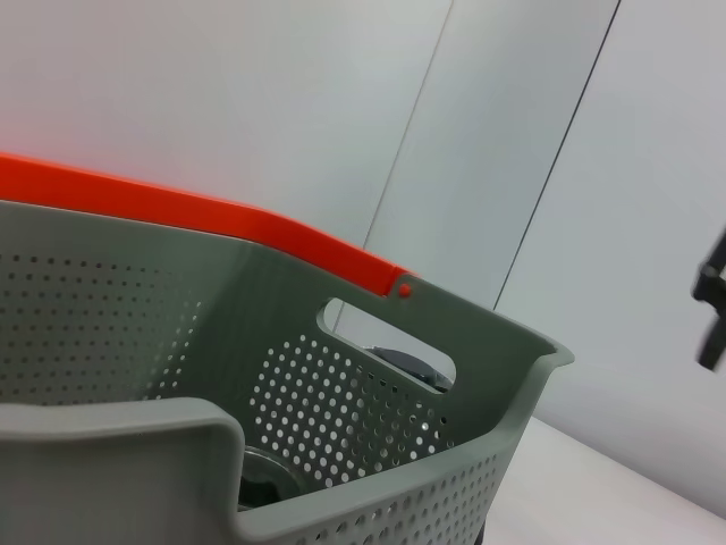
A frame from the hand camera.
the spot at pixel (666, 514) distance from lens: 74.9 centimeters
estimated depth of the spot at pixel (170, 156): 45.6 centimeters
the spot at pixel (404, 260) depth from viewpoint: 74.0 centimeters
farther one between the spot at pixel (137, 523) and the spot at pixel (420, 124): the spot at pixel (420, 124)
